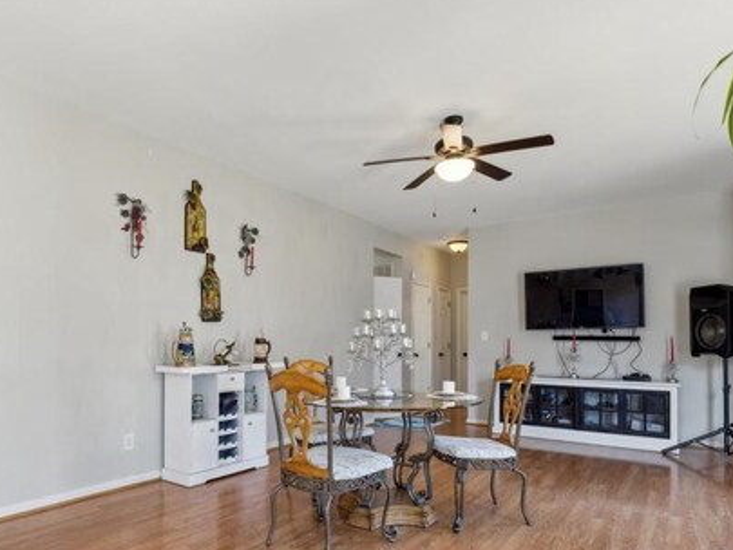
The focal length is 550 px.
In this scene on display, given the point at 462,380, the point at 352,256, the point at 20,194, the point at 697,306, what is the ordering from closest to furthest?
the point at 20,194
the point at 697,306
the point at 352,256
the point at 462,380

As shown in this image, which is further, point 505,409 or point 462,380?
point 462,380

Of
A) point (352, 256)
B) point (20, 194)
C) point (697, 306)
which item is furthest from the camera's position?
point (352, 256)

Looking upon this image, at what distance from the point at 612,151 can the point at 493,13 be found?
2.27 meters

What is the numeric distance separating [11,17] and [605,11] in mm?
2749

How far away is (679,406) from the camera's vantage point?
18.9 feet

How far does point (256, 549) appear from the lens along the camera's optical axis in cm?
266

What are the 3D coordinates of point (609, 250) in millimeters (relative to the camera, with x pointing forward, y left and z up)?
(6315, -2572, 237)

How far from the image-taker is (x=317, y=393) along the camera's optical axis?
2606mm

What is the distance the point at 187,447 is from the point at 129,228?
163 cm

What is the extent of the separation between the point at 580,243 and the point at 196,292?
430cm

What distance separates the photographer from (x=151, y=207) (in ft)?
13.2

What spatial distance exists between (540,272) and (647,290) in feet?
3.49

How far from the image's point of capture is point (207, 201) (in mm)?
4535

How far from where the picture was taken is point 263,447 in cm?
444

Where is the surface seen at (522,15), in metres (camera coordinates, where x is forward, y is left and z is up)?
(2.72, -0.69, 1.18)

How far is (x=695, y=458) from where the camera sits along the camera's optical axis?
516 cm

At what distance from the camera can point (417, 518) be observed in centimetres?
310

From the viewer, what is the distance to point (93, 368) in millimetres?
3491

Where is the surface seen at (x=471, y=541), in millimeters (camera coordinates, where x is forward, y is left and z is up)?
(2903, -547, -1417)

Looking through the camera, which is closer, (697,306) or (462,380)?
(697,306)

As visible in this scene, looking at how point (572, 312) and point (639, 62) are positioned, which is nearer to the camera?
point (639, 62)

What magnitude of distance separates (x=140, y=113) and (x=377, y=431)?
170 inches
